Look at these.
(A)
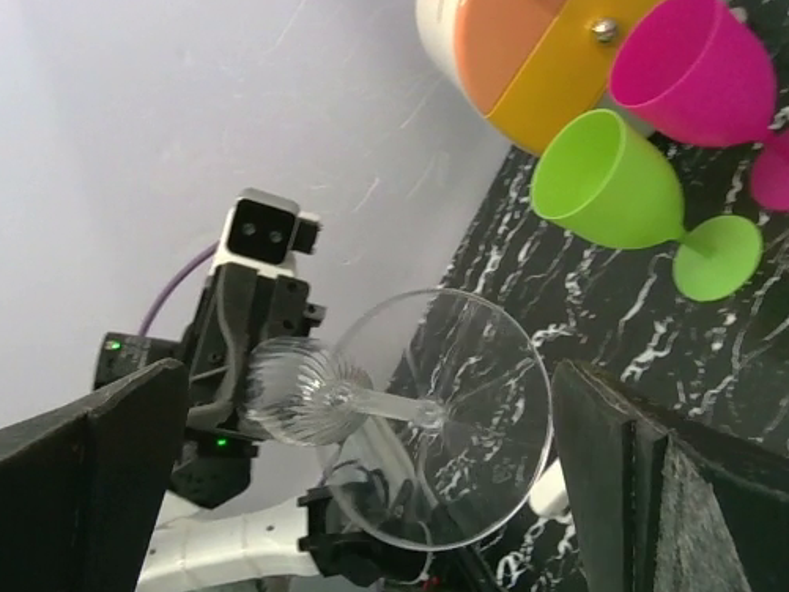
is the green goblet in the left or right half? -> Right
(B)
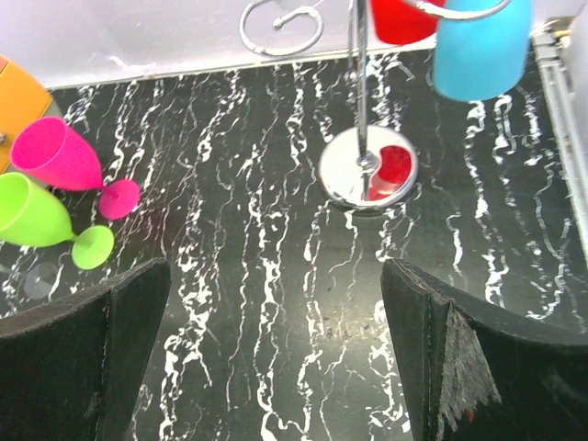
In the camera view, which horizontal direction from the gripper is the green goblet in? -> Left
